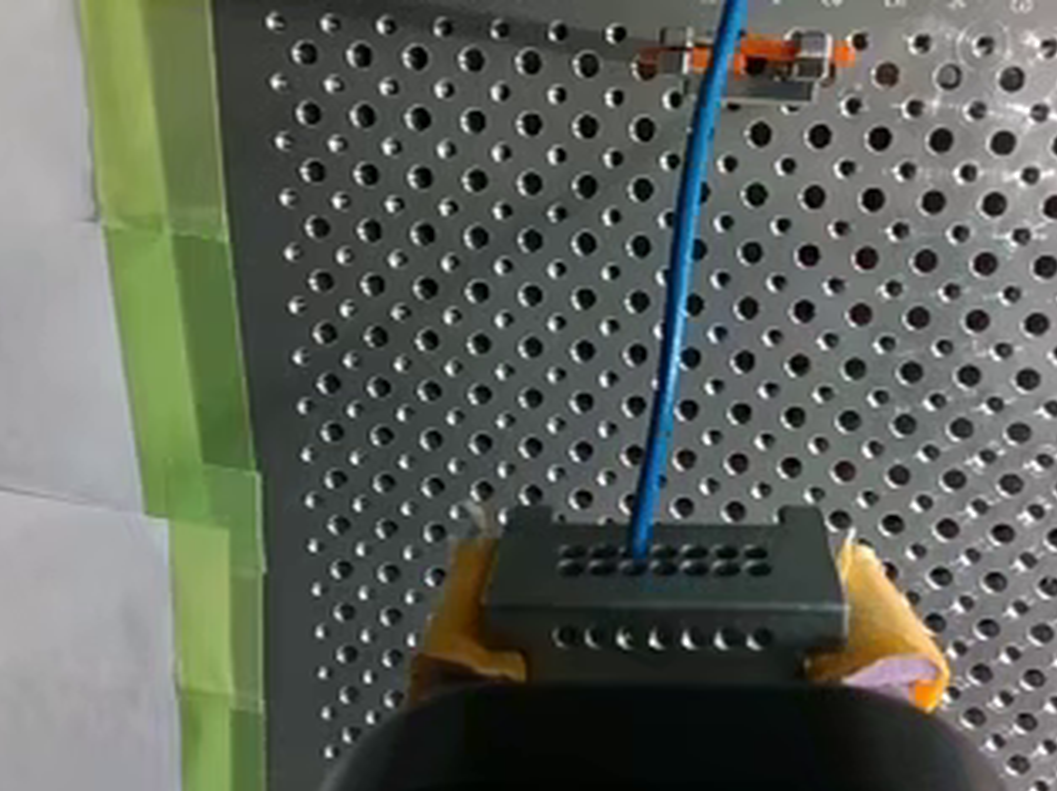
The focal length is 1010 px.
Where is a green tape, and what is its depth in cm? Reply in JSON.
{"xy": [143, 35], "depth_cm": 36.1}
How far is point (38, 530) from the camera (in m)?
0.435
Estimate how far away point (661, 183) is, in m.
0.355
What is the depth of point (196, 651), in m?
0.443
